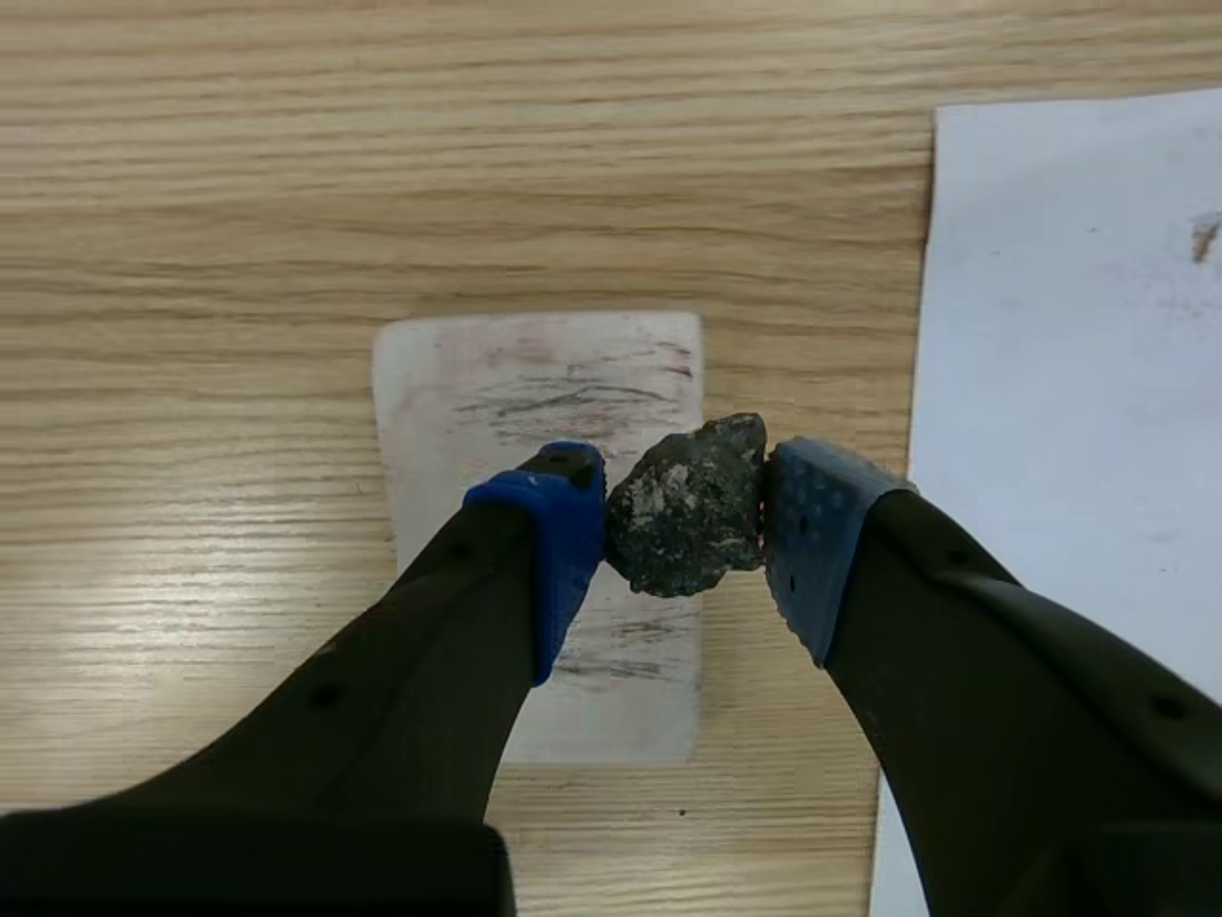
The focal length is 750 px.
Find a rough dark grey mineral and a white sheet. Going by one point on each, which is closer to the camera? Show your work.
Rough dark grey mineral: at (684, 511), depth ≈ 12.9 cm
White sheet: at (1066, 411), depth ≈ 15.3 cm
Depths: 12.9 < 15.3
Closer to the camera: rough dark grey mineral
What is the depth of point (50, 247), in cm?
15.0
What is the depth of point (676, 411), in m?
0.14
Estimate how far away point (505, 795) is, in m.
0.19
